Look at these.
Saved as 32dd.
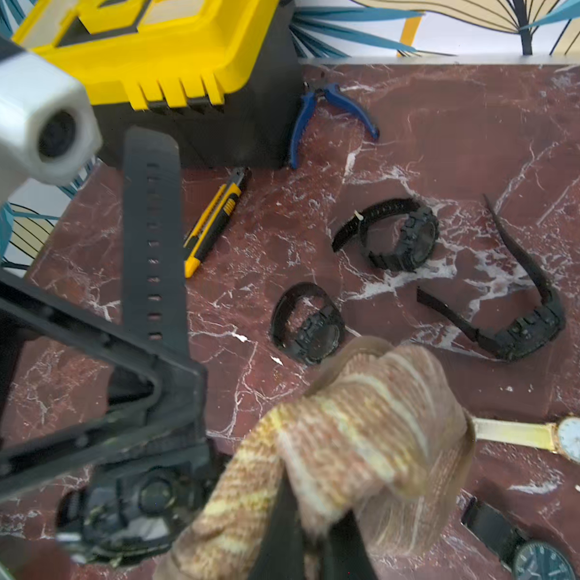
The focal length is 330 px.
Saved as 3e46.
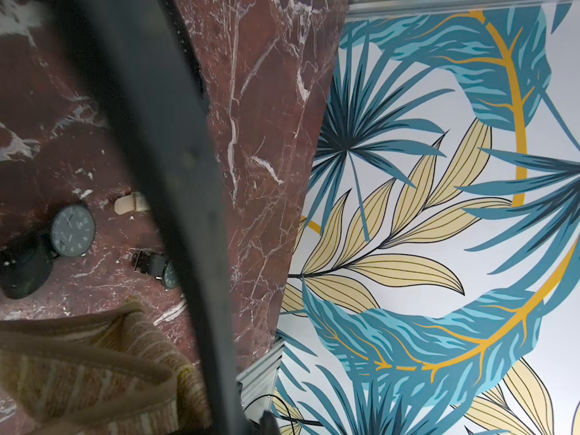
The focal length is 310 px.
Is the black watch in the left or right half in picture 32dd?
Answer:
right
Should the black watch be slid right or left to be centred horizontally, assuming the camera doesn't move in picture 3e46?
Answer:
right
